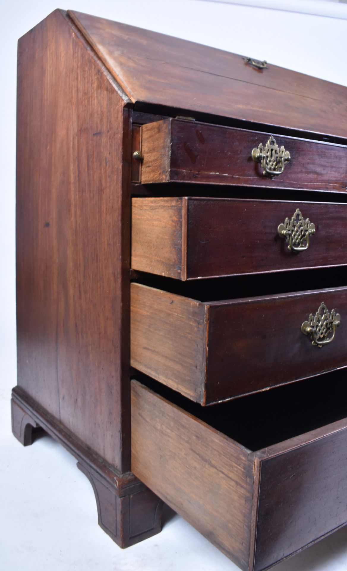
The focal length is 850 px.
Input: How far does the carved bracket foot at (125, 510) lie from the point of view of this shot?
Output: About 154 cm.
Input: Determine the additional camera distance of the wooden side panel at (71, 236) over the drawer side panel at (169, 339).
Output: About 27 cm.
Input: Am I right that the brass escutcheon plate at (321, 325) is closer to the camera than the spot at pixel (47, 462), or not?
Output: Yes.
